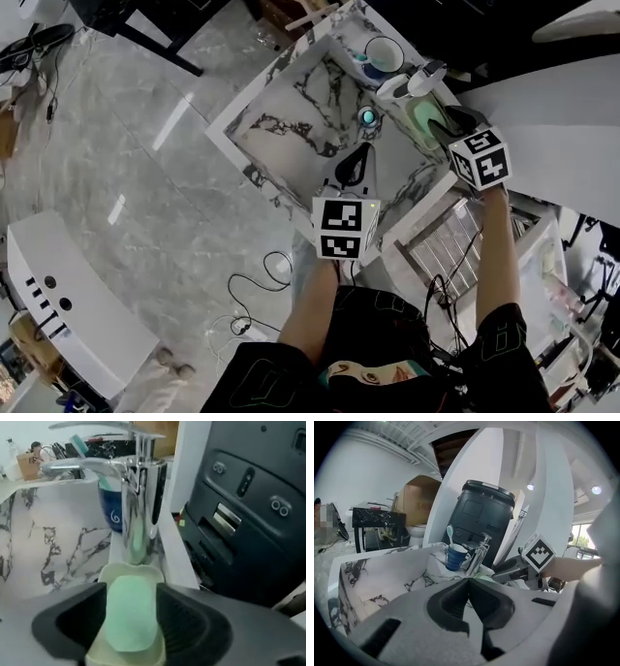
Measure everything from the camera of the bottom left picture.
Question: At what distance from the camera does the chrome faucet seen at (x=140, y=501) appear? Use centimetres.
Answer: 11.1

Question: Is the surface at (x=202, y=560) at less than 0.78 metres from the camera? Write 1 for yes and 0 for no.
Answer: 1

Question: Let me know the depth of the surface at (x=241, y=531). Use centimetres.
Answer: 36.4

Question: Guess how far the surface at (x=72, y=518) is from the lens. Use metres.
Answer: 0.362

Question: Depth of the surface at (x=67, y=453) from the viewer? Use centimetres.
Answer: 58.2

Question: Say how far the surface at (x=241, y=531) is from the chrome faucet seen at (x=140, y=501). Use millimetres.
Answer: 382

